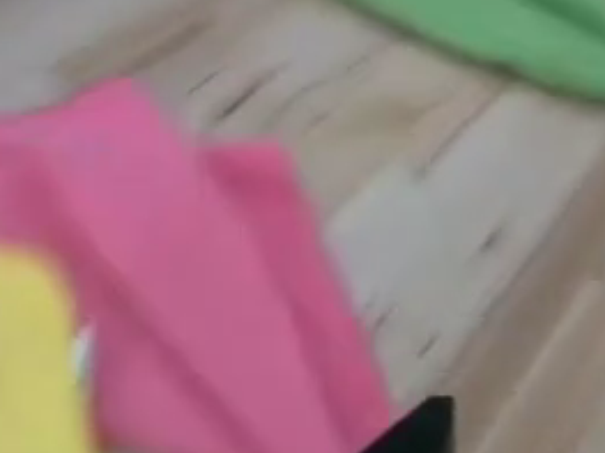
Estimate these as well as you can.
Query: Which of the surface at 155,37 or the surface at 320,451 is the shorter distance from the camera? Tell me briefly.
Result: The surface at 320,451, by the look of it.
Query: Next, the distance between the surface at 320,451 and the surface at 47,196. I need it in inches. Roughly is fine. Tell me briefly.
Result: ~6 inches
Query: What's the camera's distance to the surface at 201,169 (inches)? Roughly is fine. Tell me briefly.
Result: I'd say 15 inches.
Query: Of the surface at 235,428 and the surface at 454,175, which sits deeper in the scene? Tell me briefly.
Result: The surface at 454,175 is further.
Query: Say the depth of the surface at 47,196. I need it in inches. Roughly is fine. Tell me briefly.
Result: Maybe 14 inches.
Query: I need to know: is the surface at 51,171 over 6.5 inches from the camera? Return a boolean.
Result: true
